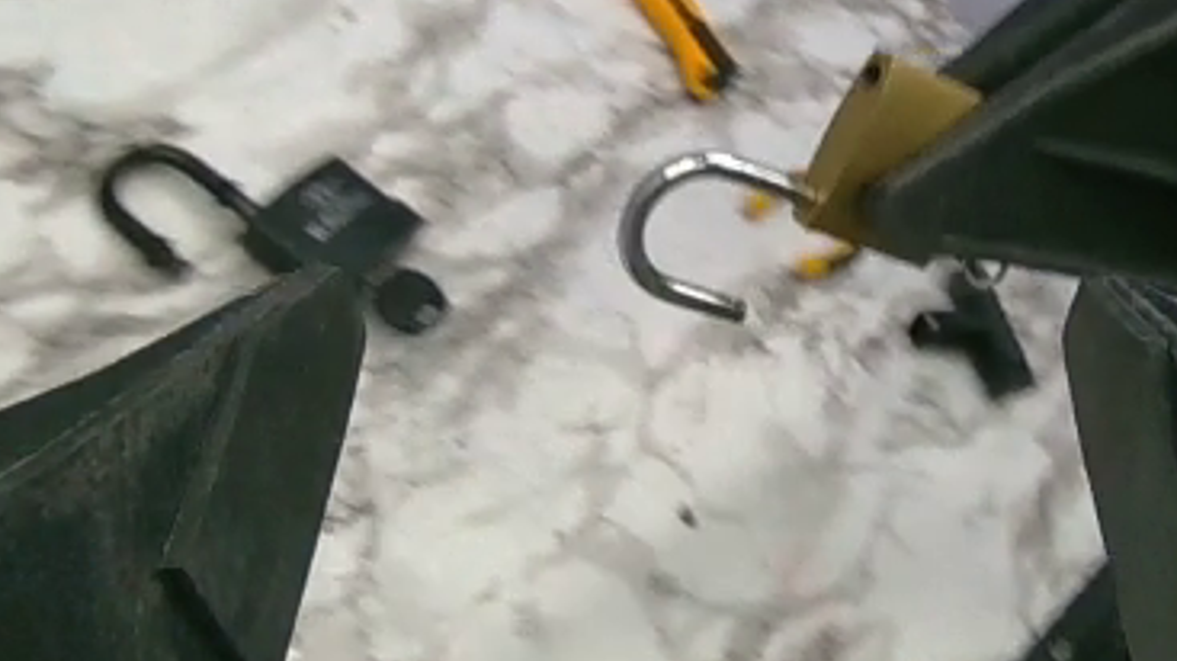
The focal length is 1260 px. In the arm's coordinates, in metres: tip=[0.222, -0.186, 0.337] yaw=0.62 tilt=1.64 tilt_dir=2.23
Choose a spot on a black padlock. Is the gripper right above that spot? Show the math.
Black padlock: at (331, 219)
Spot straight below the gripper: below the picture
Error right in the picture ≈ -0.005 m
Error up in the picture ≈ 0.230 m
Picture right, in the arm's axes = (cos(yaw), sin(yaw)) = (cos(0.62), sin(0.62)) = (0.814, 0.581)
Picture up, in the arm's axes = (-sin(yaw), cos(yaw)) = (-0.581, 0.814)
Move = error right × picture right + error up × picture up = -0.005 × (0.814, 0.581) + 0.230 × (-0.581, 0.814) = (-0.138, 0.184) m
New position = tip + move = (0.222, -0.186) + (-0.138, 0.184) = (0.084, -0.002) m
Length of the move = √((-0.138)² + 0.184²) = 0.230 m
Lined up (within 0.02 m)? 0.230 ≥ 0.02, so no
